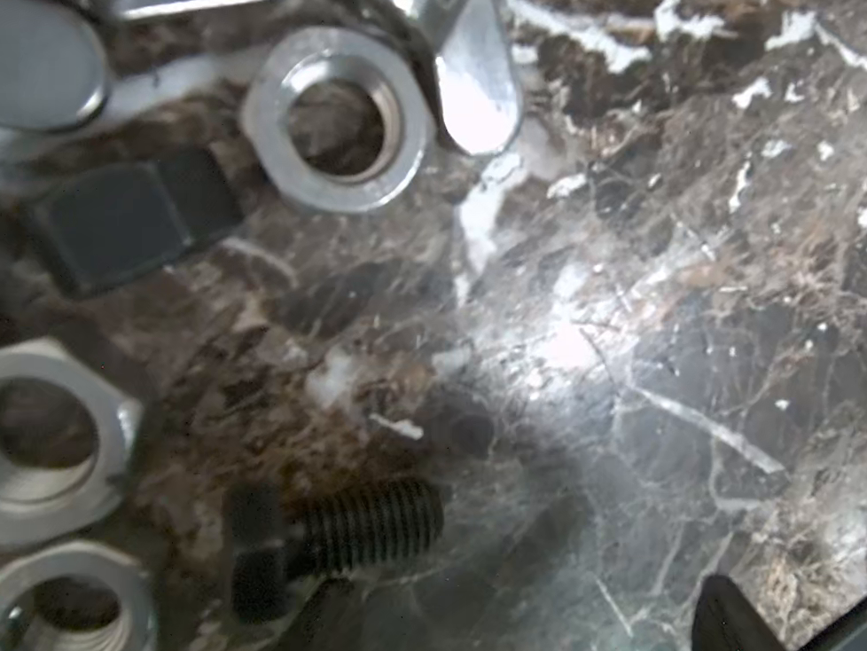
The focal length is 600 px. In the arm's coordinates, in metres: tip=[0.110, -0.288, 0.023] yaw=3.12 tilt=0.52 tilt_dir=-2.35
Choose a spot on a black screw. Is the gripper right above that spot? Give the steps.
Black screw: pixel (355, 537)
Going straight down, the gripper lands at: (481, 558)
Gap right in the image ~ -0.023 m
Gap up in the image ~ 0.013 m
Image right, in the arm's axes = (cos(yaw), sin(yaw)) = (cos(3.12), sin(3.12)) = (-1.000, 0.022)
Image up, in the arm's axes = (-sin(yaw), cos(yaw)) = (-0.022, -1.000)
Move = gap right * image right + gap up * image up = -0.023 * (-1.000, 0.022) + 0.013 * (-0.022, -1.000) = (0.023, -0.014) m
Goal = tip + move = (0.110, -0.288) + (0.023, -0.014) = (0.133, -0.302) m
Distance to move = sqrt(0.023**2 + (-0.014)**2) = 0.027 m
Lined up (within 0.02 m)? 0.027 >= 0.02, so no
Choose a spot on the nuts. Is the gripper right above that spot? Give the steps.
Nuts: pixel (11, 430)
Going straight down, the gripper lands at: (481, 558)
Gap right in the image ~ -0.069 m
Gap up in the image ~ 0.032 m
Image right, in the arm's axes = (cos(yaw), sin(yaw)) = (cos(3.12), sin(3.12)) = (-1.000, 0.022)
Image up, in the arm's axes = (-sin(yaw), cos(yaw)) = (-0.022, -1.000)
Move = gap right * image right + gap up * image up = -0.069 * (-1.000, 0.022) + 0.032 * (-0.022, -1.000) = (0.068, -0.034) m
Goal = tip + move = (0.110, -0.288) + (0.068, -0.034) = (0.178, -0.322) m
Distance to move = sqrt(0.068**2 + (-0.034)**2) = 0.076 m
Lined up (within 0.02 m)? 0.076 >= 0.02, so no
